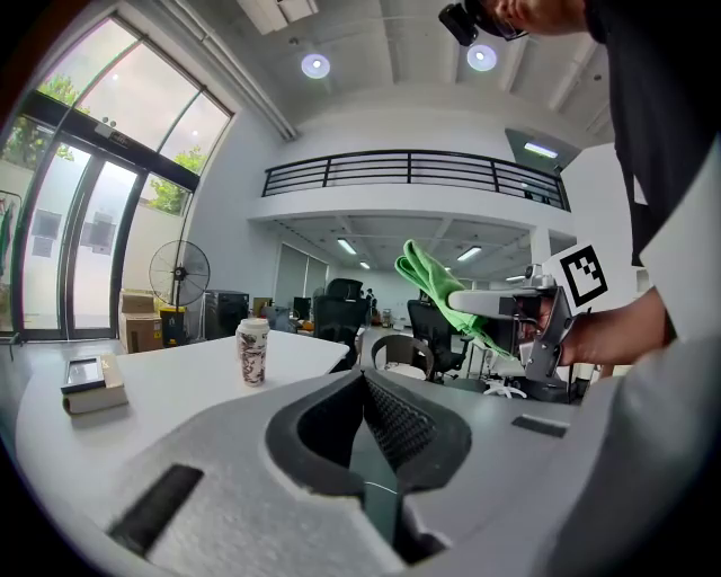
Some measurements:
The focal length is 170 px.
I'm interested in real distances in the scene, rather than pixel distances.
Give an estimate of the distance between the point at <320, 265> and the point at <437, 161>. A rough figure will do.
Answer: 5.3m.
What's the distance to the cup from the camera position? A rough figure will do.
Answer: 0.4m.
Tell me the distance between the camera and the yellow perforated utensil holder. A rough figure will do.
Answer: Yellow perforated utensil holder not found.
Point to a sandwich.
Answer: Can't see any sandwich.
